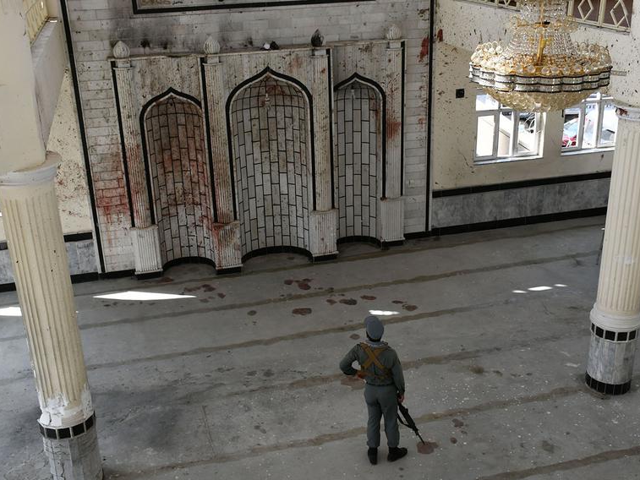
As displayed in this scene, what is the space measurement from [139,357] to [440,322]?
157 inches

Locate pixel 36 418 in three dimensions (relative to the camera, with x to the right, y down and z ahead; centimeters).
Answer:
(-318, 201, 829)

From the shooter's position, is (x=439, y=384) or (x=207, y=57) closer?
(x=439, y=384)

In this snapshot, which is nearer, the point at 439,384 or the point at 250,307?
the point at 439,384

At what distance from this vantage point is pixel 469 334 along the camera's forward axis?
9.66 meters

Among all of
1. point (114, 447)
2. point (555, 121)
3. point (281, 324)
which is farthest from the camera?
point (555, 121)

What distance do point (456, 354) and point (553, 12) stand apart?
5260mm

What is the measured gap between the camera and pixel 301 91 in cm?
1118

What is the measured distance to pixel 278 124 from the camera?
1176 centimetres

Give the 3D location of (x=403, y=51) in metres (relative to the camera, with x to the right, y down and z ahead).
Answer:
(1.29, -2.92, 11.35)

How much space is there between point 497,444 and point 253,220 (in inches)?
235

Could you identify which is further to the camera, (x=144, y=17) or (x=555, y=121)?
(x=555, y=121)

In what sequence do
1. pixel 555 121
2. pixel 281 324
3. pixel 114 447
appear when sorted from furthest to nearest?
pixel 555 121
pixel 281 324
pixel 114 447

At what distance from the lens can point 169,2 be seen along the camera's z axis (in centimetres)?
1046

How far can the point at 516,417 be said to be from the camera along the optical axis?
7.96m

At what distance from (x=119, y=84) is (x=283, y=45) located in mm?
2479

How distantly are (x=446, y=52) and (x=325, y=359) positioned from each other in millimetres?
5497

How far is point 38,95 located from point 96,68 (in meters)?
4.86

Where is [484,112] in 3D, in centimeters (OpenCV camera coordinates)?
(279, -215, 1242)

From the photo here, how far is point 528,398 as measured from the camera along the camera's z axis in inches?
326

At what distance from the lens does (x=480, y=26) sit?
997 cm

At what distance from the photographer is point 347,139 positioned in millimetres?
12059

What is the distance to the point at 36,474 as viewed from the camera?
7.37 meters
